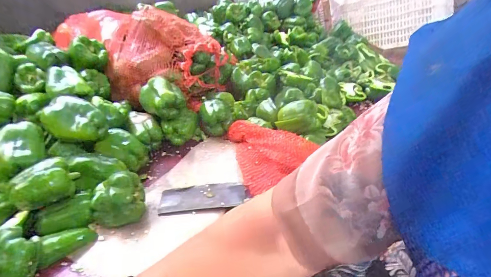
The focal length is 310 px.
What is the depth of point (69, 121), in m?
0.613
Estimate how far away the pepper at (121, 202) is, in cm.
55.6
